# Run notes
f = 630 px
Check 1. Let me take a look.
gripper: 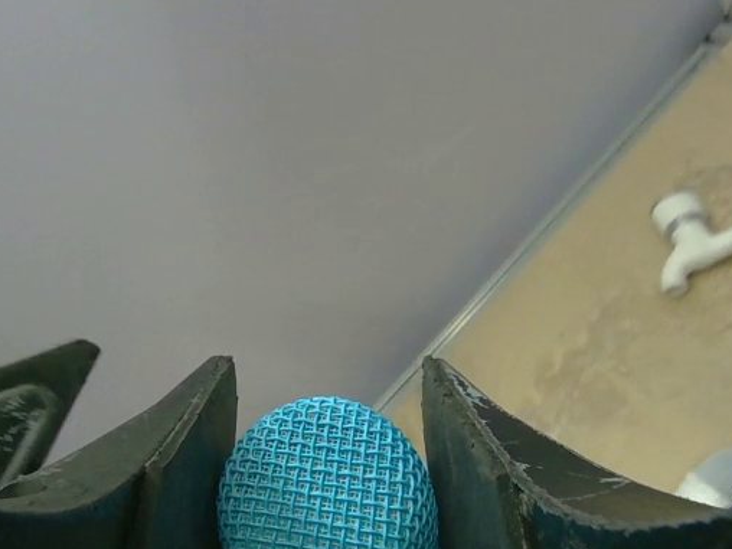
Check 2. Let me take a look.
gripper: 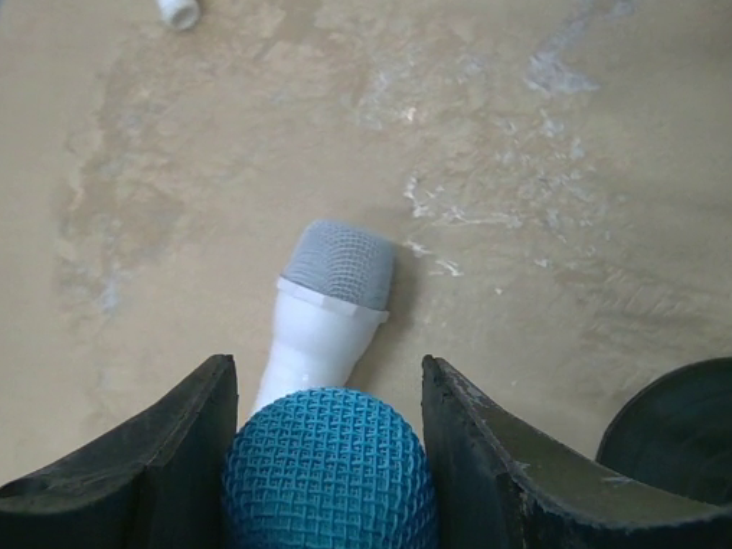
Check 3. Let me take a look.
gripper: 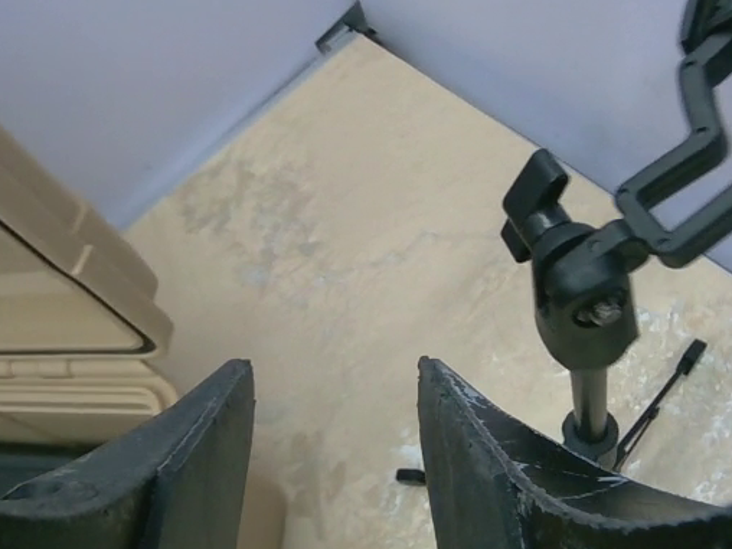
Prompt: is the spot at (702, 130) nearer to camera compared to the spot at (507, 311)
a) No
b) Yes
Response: b) Yes

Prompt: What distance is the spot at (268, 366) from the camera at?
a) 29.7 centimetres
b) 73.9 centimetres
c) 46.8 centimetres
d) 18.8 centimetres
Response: c) 46.8 centimetres

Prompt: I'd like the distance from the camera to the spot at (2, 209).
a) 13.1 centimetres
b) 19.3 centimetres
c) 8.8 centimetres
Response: b) 19.3 centimetres

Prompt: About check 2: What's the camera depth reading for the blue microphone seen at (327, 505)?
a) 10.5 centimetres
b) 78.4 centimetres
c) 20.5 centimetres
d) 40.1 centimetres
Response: a) 10.5 centimetres

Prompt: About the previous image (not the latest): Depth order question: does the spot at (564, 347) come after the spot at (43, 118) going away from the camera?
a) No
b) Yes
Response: a) No

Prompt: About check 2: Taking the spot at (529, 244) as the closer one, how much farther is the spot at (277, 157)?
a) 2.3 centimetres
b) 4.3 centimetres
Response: b) 4.3 centimetres

